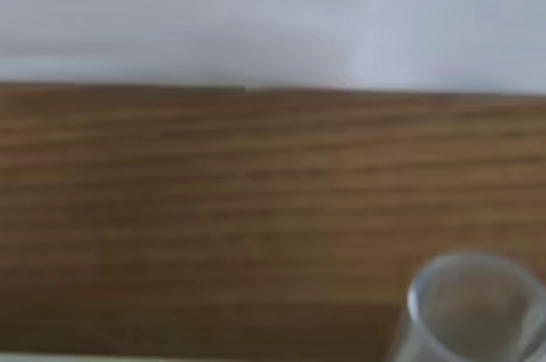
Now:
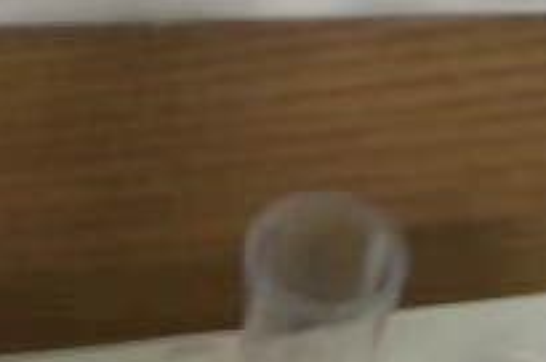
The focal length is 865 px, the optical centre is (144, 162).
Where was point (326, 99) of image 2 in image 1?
[411, 173]
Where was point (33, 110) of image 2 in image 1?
[125, 167]
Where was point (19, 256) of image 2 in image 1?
[108, 309]
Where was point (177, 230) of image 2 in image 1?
[262, 293]
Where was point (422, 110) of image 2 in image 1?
[507, 188]
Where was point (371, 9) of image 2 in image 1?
[457, 86]
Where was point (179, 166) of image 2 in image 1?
[266, 230]
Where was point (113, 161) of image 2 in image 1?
[201, 221]
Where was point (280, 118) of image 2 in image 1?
[366, 189]
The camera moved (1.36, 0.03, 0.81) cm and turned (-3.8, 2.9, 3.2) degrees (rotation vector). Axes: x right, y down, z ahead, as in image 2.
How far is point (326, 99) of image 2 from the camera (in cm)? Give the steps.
Same point in image 1: (411, 173)
Lens distortion: small
Without the rotation = (411, 173) rotated by (3.8, -2.9, -3.2) degrees = (363, 102)
Disparity in x = 363 − 326 = 37 px
Pixels from centre = 363 − 144 = 219 px
Depth = (focal length × move right − pixels from centre × move ahead) / disparity = (865 × 1.36 − 219 × 0.81) / 37 = (1176.4 − 177.39) / 37 = 999.01 / 37 = 27.0 cm
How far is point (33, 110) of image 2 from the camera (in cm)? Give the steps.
Same point in image 1: (125, 167)
Lens distortion: small
Without the rotation = (125, 167) rotated by (3.8, -2.9, -3.2) degrees = (80, 112)
Disparity in x = 80 − 33 = 47 px
Pixels from centre = 80 − 144 = -64 px
Depth = (focal length × move right − pixels from centre × move ahead) / disparity = (865 × 1.36 − (-64) × 0.81) / 47 = (1176.4 − (-51.84)) / 47 = 1228.24 / 47 = 26.1 cm
